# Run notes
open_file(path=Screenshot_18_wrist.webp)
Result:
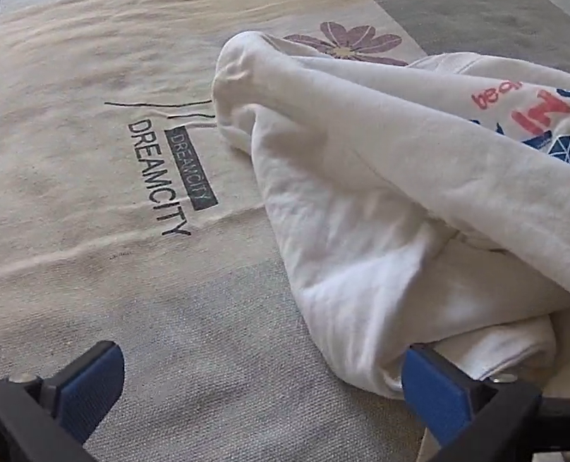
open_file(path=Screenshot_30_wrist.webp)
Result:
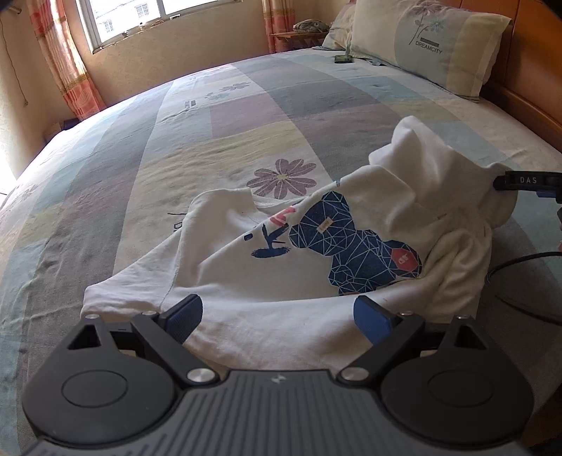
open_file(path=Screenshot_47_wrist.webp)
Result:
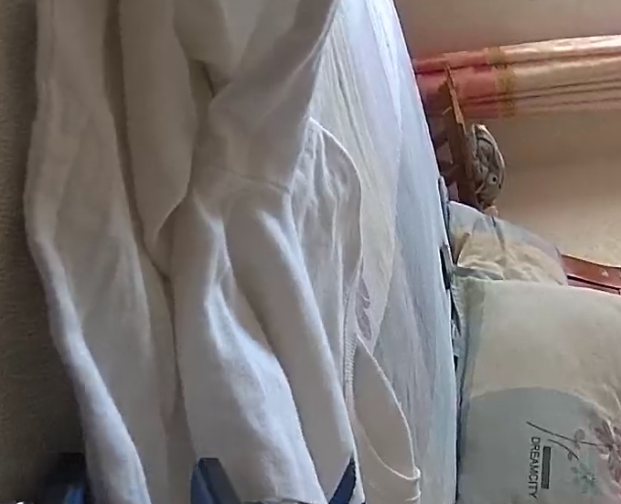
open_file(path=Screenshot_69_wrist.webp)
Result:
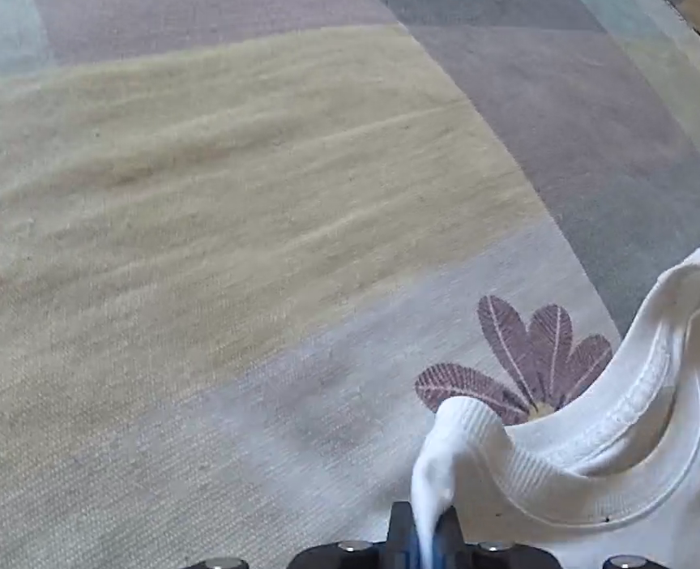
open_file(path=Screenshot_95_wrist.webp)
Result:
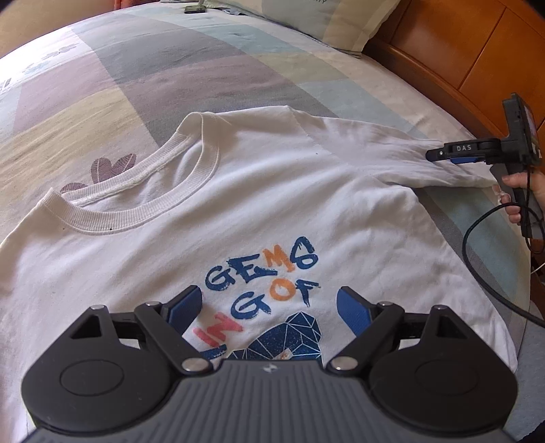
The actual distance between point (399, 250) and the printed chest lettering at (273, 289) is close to thirteen centimetres.
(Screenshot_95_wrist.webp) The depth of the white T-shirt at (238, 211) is twenty centimetres.
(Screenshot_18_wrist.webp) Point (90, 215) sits twenty-seven centimetres from the camera.
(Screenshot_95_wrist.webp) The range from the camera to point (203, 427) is four centimetres.
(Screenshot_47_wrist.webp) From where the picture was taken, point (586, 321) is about one hundred twenty-one centimetres away.
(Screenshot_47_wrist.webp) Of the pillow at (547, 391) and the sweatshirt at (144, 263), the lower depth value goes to the sweatshirt.
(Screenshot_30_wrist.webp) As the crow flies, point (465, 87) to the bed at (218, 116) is seventy-four centimetres.
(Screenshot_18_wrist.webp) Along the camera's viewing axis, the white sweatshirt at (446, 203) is eighteen centimetres out.
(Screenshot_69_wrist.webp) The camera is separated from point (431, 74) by twenty-eight centimetres.
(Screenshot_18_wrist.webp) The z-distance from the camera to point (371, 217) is twenty centimetres.
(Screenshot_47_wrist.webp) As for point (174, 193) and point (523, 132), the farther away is point (523, 132).
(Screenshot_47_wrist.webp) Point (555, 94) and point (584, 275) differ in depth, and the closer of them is point (584, 275).
